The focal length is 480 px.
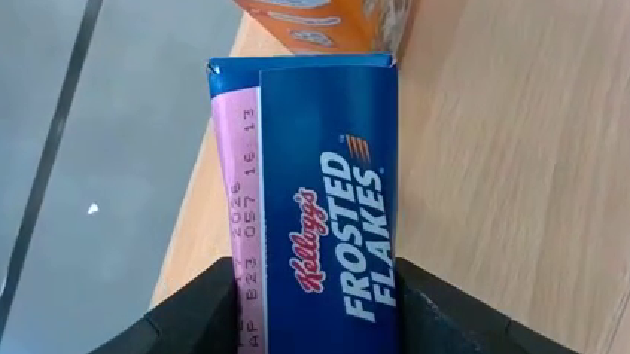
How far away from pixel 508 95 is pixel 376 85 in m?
0.128

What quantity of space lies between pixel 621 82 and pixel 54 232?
1.798 meters

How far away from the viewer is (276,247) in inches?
3.54

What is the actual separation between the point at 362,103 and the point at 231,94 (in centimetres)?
2.5

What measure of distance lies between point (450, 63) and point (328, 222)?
0.145m

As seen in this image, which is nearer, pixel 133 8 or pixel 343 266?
pixel 343 266

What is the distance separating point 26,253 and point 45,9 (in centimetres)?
93.8

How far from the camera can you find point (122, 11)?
1.644 meters

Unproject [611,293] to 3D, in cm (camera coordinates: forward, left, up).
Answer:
(18.2, -10.7, -4.3)

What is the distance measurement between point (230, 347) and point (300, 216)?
0.027 meters

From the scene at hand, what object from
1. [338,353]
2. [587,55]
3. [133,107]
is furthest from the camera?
[133,107]

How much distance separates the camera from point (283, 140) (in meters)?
0.092

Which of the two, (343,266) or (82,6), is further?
(82,6)

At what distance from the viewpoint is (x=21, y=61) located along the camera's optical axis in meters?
1.806

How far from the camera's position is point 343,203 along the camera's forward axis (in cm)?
9.1

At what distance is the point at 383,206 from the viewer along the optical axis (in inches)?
3.62

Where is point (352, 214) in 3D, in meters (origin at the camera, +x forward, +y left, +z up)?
(0.091, -0.007, -0.007)

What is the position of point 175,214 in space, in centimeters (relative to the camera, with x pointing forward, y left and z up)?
(146.3, 43.5, -11.8)

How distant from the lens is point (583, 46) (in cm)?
19.6

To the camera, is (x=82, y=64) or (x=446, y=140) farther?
(x=82, y=64)

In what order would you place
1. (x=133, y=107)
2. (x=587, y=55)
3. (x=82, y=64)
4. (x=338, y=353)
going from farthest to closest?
(x=82, y=64) > (x=133, y=107) > (x=587, y=55) > (x=338, y=353)

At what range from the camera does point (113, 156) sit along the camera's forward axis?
62.12 inches

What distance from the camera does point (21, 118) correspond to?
5.797 feet
